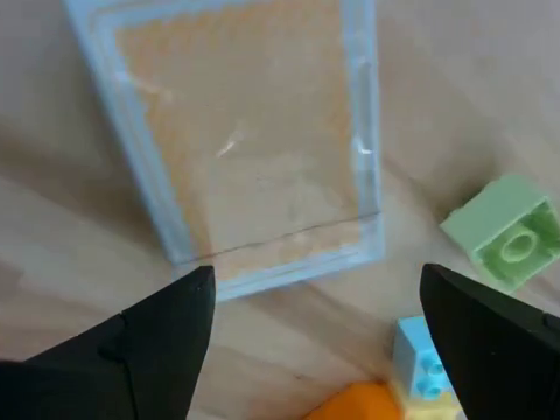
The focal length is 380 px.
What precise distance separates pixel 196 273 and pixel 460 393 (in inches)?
2.76

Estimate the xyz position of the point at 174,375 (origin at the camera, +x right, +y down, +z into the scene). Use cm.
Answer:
(-2.1, 3.4, 7.7)

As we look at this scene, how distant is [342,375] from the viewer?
18.3 cm

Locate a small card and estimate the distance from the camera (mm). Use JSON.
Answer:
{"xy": [250, 140], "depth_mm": 113}

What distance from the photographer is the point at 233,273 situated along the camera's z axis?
0.440ft

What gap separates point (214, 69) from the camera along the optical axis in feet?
0.335

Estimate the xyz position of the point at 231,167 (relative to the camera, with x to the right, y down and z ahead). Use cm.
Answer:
(-1.5, -1.3, 11.6)

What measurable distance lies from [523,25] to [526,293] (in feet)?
0.410

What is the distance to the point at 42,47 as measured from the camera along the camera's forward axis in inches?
3.79

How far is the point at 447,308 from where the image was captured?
0.091 meters

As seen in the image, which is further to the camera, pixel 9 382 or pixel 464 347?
pixel 464 347

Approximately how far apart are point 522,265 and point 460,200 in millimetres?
32

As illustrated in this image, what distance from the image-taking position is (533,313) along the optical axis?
0.073 m

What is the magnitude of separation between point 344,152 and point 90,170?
0.078 meters

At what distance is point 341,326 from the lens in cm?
16.6

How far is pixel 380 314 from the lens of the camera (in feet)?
0.547

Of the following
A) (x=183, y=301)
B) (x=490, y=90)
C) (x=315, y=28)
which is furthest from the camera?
(x=490, y=90)

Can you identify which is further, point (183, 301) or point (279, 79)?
point (279, 79)
